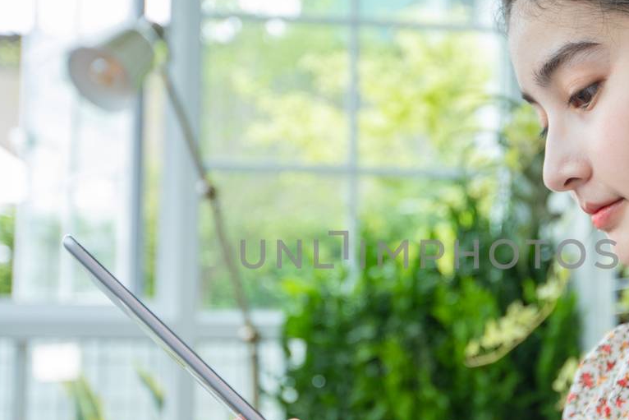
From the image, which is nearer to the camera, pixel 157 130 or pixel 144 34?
pixel 144 34

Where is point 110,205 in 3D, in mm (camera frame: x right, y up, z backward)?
(-580, 12, -2995)

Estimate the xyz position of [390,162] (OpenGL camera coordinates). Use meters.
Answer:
(0.22, 0.14, -2.97)

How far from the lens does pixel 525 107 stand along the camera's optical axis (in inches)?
99.5

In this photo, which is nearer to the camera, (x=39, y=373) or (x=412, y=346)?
(x=412, y=346)

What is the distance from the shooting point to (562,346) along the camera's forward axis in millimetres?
2429

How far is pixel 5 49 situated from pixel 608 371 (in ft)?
7.80

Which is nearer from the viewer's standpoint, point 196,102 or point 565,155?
point 565,155

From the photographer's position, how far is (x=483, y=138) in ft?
9.41

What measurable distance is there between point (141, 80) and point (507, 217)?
3.12 ft

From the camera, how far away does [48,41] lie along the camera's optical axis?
120 inches

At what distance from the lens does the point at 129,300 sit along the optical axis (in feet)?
2.15

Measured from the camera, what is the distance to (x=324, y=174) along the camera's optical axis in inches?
115

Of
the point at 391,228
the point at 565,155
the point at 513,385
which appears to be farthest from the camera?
the point at 391,228

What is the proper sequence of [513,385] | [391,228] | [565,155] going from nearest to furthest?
1. [565,155]
2. [513,385]
3. [391,228]

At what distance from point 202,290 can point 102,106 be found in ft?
2.33

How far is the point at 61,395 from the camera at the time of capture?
2.90 meters

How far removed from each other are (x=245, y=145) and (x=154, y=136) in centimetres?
27

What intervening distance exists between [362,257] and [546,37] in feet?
6.17

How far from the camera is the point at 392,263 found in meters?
2.61

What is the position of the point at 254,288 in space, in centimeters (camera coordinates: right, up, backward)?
(-17, -23, -294)

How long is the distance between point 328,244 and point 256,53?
1.95 feet

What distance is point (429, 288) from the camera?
2474 mm
